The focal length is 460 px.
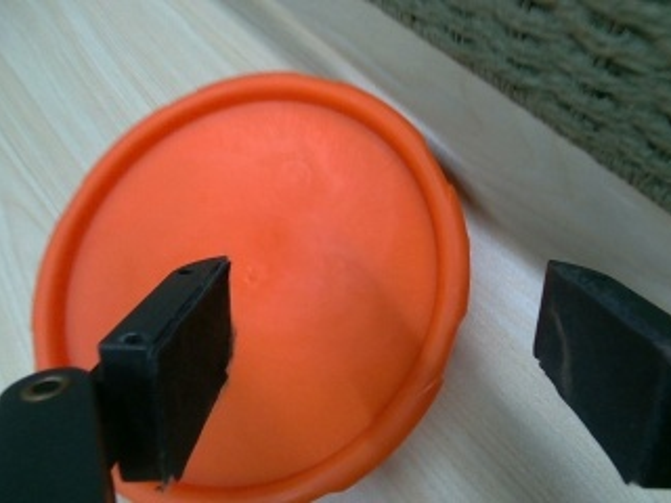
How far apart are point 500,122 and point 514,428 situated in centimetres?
10.3

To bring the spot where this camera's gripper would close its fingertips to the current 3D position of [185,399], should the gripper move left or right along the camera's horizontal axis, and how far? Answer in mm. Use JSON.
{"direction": "left", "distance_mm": 34}

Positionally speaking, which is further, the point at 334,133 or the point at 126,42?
the point at 126,42

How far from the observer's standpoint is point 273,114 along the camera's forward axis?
17.4 cm

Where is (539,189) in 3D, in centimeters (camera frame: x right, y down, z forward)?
(6.9, -2.1, 15.2)

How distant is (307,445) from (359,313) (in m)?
0.042

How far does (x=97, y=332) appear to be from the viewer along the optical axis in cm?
16.1

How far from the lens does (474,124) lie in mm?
166

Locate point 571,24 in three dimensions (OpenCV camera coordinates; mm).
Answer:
(63, -61, 121)

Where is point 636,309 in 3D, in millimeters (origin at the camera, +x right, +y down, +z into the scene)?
(49, 9, 74)

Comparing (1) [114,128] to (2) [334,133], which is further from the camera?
(1) [114,128]

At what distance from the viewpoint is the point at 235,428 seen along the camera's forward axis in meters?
0.142

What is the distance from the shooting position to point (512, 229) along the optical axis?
0.151 m

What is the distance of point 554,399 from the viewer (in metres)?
0.132

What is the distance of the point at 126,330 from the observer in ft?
0.225

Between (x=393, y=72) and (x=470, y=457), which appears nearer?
(x=470, y=457)

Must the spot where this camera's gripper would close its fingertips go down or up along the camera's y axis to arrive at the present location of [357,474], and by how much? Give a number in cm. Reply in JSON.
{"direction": "down", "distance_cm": 5.2}

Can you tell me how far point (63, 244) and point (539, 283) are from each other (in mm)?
168

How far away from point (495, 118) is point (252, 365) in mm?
122

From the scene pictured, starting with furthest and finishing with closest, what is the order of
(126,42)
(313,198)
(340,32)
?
(126,42) → (340,32) → (313,198)

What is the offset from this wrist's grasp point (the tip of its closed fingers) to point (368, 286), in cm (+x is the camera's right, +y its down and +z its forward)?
(0.1, 0.5, 3.5)

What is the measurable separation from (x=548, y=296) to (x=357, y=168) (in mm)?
84

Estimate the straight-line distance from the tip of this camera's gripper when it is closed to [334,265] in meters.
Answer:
0.043

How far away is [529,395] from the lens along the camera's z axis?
13.4 cm

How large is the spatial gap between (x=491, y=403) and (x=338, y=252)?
6.7cm

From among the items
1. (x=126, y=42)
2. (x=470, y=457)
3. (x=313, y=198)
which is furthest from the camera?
(x=126, y=42)

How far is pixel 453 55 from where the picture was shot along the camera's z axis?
6.82 inches
